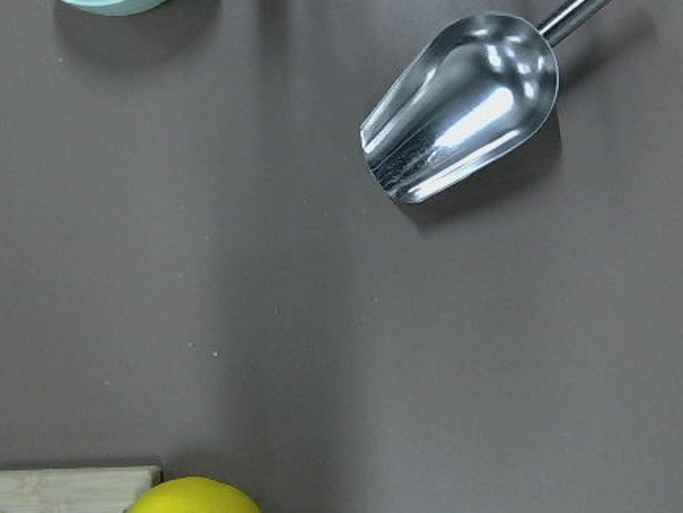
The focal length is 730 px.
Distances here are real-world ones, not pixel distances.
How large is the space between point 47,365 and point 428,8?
0.378m

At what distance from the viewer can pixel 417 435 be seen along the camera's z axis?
0.487 m

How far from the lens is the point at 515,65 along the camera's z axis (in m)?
0.479

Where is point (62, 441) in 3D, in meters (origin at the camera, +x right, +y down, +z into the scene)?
(-0.193, 0.128, 0.533)

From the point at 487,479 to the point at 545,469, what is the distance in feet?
0.125

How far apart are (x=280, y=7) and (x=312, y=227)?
174mm

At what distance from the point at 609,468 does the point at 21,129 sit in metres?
0.490

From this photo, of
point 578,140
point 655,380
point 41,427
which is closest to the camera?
point 655,380

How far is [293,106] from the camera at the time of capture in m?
0.538

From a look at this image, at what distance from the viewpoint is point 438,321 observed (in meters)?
0.495

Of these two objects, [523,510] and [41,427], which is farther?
[41,427]

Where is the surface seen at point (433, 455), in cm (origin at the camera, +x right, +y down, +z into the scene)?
(6.1, 13.1, 48.3)

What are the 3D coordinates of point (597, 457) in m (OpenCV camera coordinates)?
(0.164, 0.129, 0.463)

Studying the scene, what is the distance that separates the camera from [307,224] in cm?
52.2

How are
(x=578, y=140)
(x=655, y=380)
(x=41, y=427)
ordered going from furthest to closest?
(x=41, y=427) → (x=578, y=140) → (x=655, y=380)

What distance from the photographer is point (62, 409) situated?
536 millimetres

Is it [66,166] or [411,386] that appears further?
[66,166]

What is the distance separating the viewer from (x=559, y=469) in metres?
0.467

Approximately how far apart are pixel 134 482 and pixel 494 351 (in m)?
0.253

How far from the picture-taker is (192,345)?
52.5 centimetres

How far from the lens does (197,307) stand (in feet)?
1.734

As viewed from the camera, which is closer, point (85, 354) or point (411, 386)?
point (411, 386)

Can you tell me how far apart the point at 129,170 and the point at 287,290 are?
0.499ft
